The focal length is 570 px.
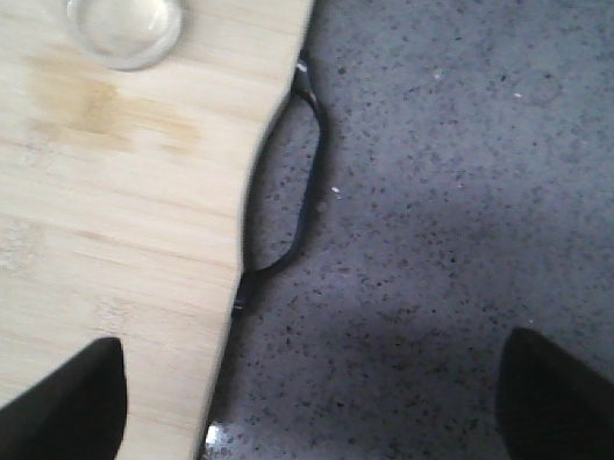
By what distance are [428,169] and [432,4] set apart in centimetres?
7.9

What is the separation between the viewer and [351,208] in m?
0.25

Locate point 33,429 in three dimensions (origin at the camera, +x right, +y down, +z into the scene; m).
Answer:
(-0.038, 0.028, 0.081)

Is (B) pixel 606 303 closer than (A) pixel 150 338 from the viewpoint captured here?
No

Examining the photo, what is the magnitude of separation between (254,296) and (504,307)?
0.11 m

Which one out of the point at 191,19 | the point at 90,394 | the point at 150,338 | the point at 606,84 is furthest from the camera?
the point at 606,84

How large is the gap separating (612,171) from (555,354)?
0.18 m

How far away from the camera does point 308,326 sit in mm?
237

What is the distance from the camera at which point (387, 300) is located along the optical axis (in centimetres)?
24.0

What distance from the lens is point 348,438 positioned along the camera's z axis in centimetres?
23.1

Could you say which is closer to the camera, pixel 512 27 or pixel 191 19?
pixel 191 19

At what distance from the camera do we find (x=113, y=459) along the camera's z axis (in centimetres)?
10.4

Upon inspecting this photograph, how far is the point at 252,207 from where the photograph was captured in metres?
0.24

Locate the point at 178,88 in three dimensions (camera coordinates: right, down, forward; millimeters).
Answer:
(-52, -57, 232)

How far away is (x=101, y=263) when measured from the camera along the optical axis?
22.0 cm

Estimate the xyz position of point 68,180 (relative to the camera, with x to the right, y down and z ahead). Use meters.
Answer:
(-0.093, -0.019, 0.225)

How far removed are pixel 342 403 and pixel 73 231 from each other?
0.412 feet

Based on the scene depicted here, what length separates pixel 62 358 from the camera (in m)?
0.21

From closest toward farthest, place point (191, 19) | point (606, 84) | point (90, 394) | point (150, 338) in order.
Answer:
point (90, 394), point (150, 338), point (191, 19), point (606, 84)

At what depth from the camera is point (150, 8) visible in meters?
0.22

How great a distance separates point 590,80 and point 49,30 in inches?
9.28

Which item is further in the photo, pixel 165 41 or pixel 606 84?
pixel 606 84

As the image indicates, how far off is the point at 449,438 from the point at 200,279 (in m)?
0.12
